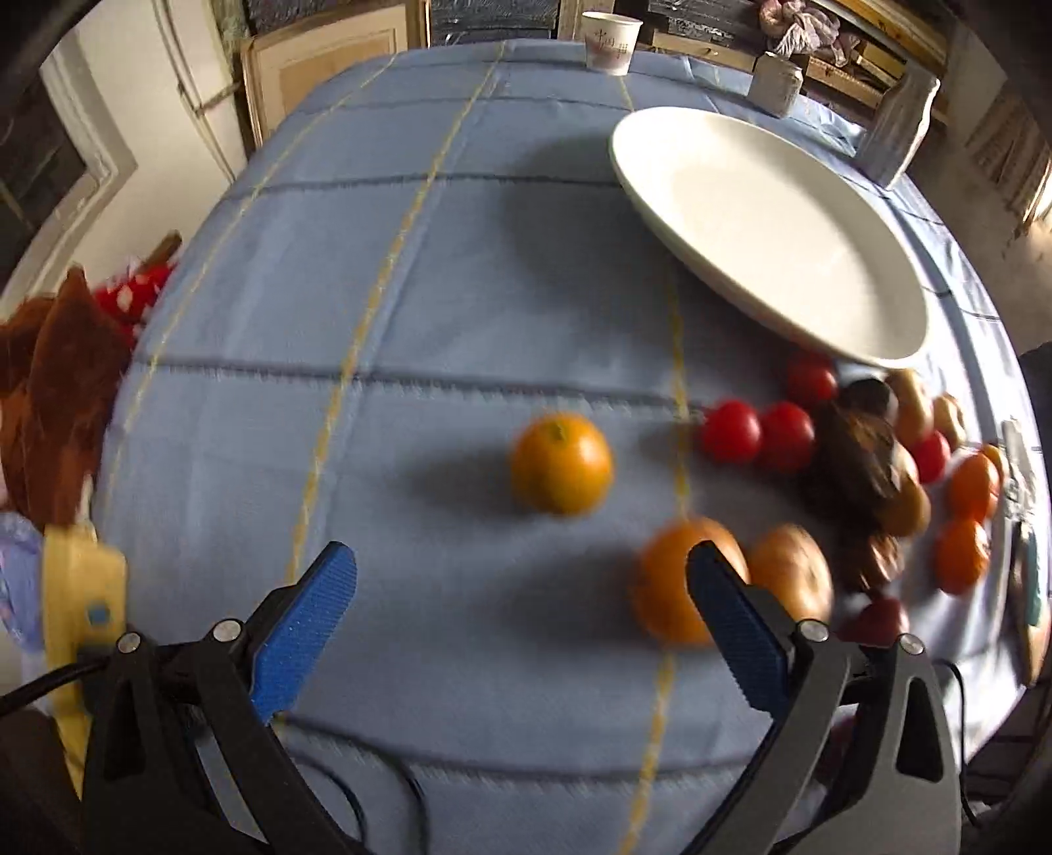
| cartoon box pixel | Not in frame. |
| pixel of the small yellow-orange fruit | column 562, row 462 |
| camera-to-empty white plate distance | 8 inches. |
